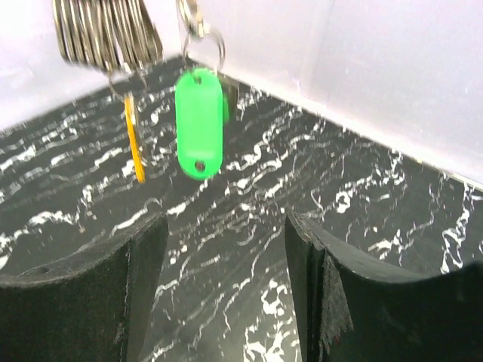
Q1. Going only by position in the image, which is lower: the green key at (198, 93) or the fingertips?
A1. the fingertips

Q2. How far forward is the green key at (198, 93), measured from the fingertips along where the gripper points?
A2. 2.8 cm

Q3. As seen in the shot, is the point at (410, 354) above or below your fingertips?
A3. below

